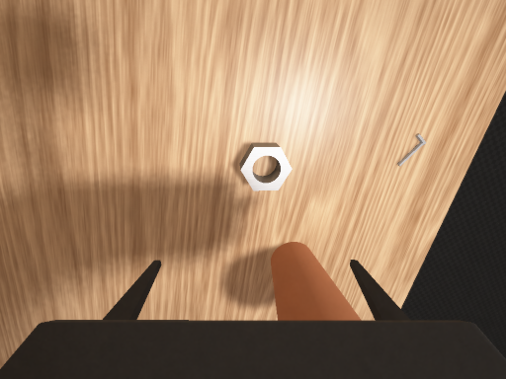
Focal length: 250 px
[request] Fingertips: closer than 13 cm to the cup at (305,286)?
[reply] yes
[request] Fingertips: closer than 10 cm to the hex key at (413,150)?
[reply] no
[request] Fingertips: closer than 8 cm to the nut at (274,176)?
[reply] no
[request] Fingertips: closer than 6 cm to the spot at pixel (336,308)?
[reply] no
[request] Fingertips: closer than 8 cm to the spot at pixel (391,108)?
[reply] no
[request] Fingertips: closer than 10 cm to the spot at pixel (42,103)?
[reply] no
